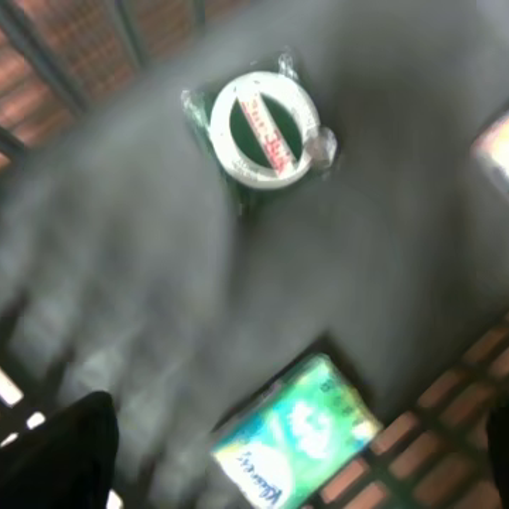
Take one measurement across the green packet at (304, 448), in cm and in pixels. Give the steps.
Actual size ≈ 5.1 cm
Endpoints: (262, 400), (329, 477)
Apparent size = √((329 − 262)² + (477 − 400)²) = 102 px
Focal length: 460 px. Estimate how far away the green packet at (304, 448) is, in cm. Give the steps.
Depth = focal length × actual size / apparent size = 460 × 5.1 / 102 = 23.0 cm
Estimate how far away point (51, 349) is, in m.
0.236
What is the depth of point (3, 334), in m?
0.229
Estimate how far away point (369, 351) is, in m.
0.266
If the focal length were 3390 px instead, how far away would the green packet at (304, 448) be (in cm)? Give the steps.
Depth = focal length × actual size / apparent size = 3390 × 5.1 / 102 = 169.5 cm
